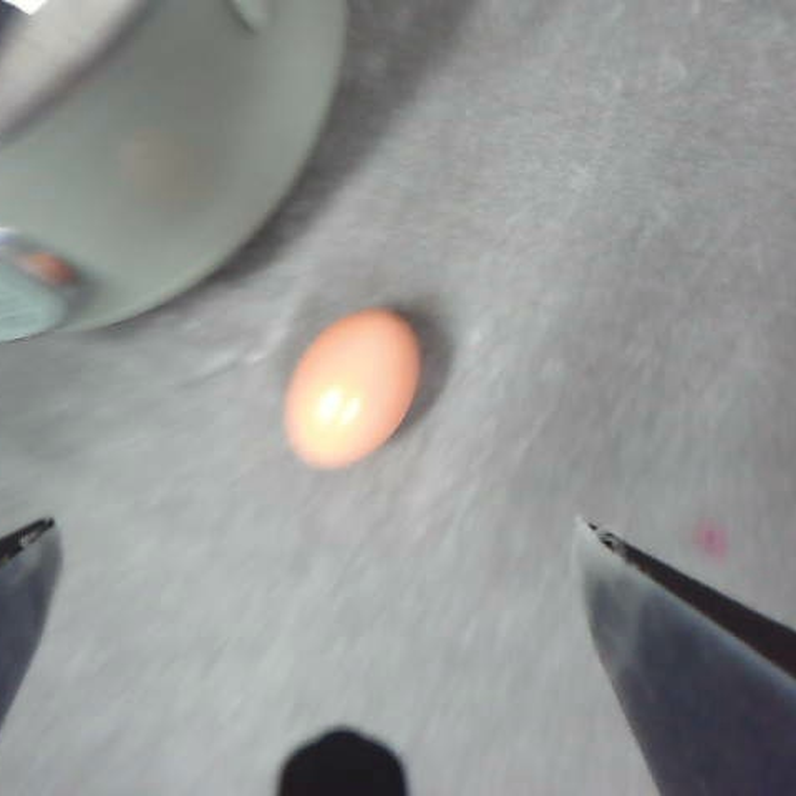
How long does the egg measure from end to end (cm)? Answer: About 6.3 cm
depth from camera for the pot
(Unit: cm) Answer: About 24.1 cm
In the real world, how wide is the egg (cm)? Answer: About 4.4 cm
how far the egg seen at x=354, y=387 from the pot seen at x=173, y=184
(Unit: cm) Answer: About 9.0 cm
